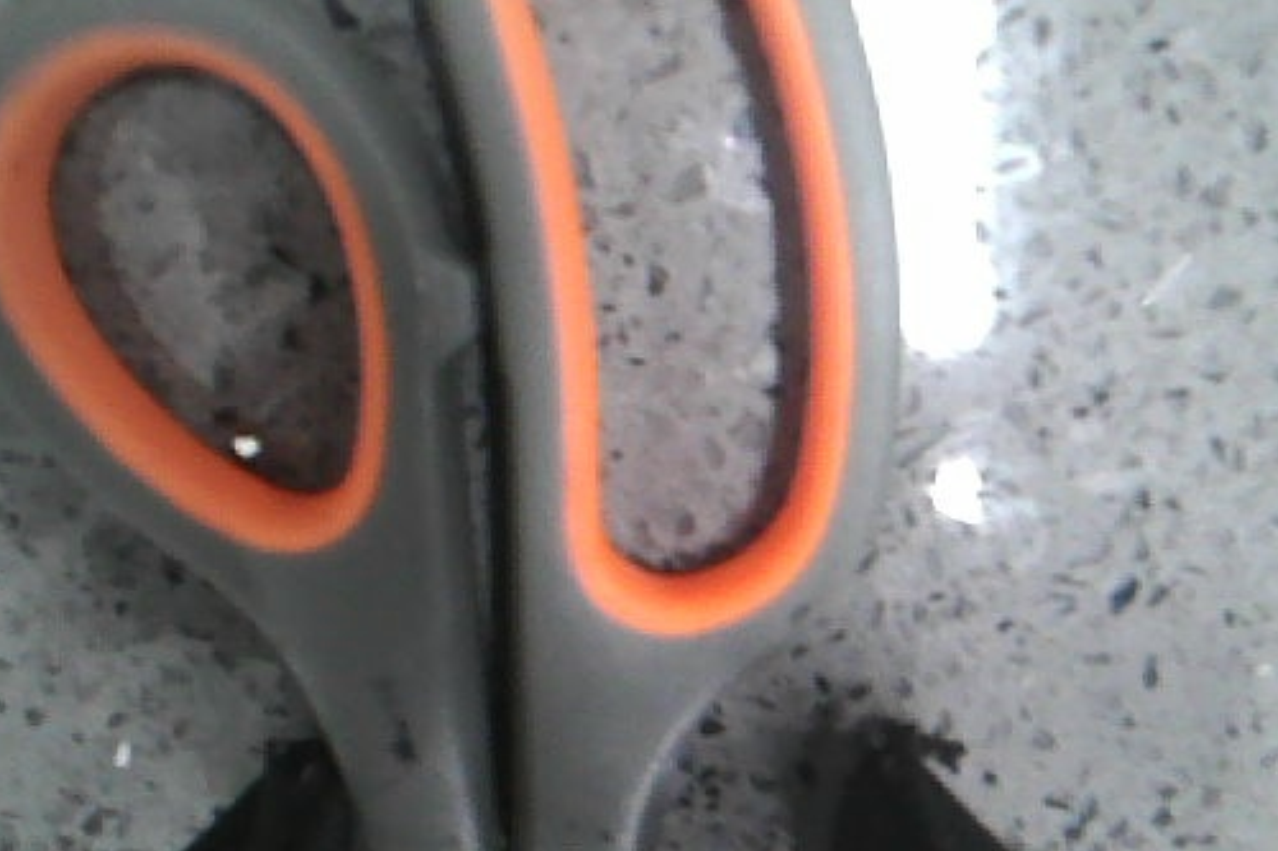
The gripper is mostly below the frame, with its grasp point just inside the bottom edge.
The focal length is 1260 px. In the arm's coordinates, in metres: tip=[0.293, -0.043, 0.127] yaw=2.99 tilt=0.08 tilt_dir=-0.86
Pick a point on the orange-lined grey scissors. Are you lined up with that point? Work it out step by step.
Orange-lined grey scissors: at (425, 479)
Where the gripper would land: (600, 832)
Error right in the image ≈ -0.016 m
Error up in the image ≈ 0.033 m
Image right, in the arm's axes = (cos(yaw), sin(yaw)) = (cos(2.99), sin(2.99)) = (-0.989, 0.151)
Image up, in the arm's axes = (-sin(yaw), cos(yaw)) = (-0.151, -0.989)
Move = error right * image right + error up * image up = -0.016 * (-0.989, 0.151) + 0.033 * (-0.151, -0.989) = (0.011, -0.035) m
Target = tip + move = (0.293, -0.043) + (0.011, -0.035) = (0.304, -0.078) m
Length of the move = sqrt(0.011^2 + (-0.035)^2) = 0.037 m
Lined up (within 0.02 m)? 0.037 >= 0.02, so no
